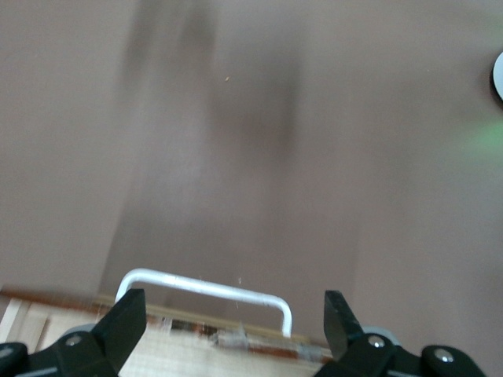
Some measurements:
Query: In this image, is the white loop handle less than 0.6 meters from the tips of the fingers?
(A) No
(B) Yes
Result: B
